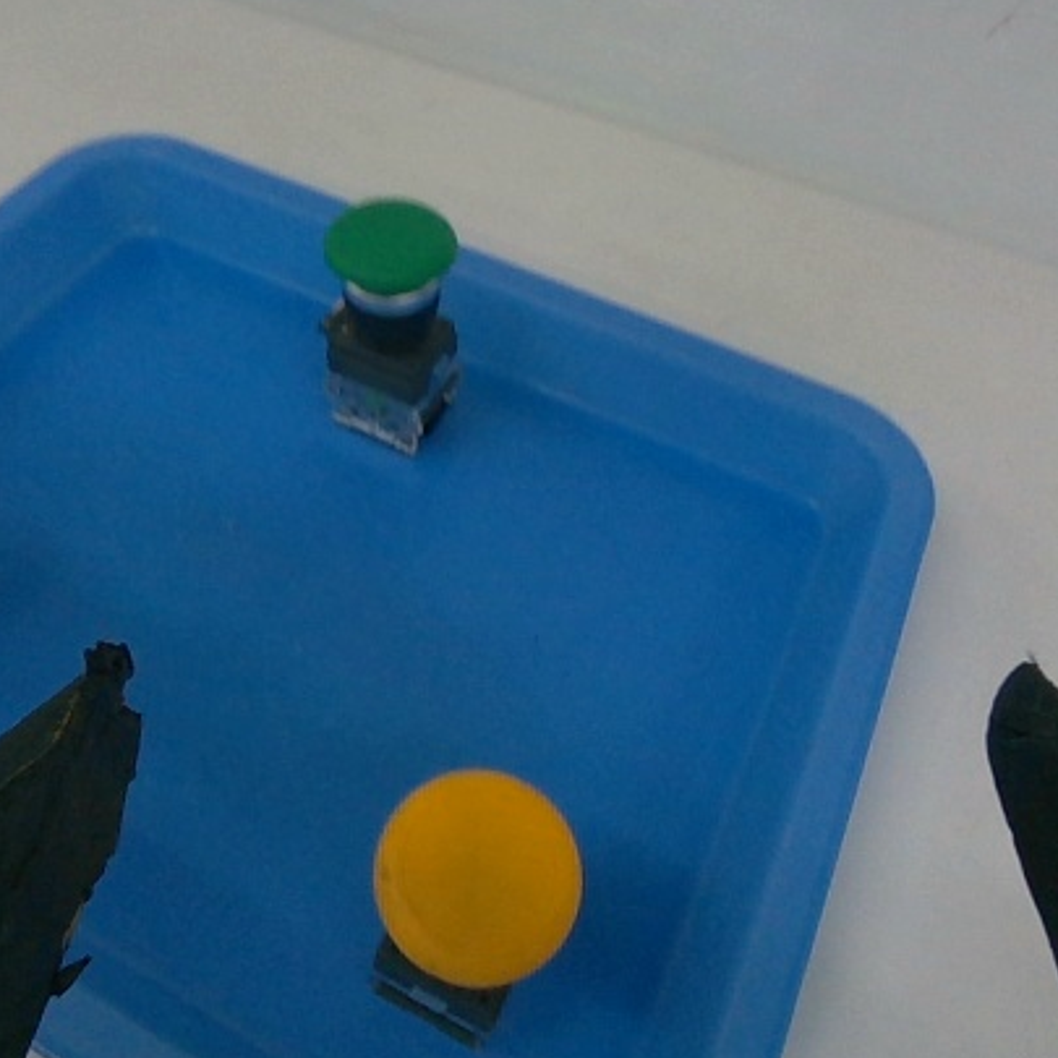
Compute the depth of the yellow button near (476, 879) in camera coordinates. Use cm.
Roughly 18.8 cm from the viewpoint.

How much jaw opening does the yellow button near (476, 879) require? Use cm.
roughly 3.8 cm

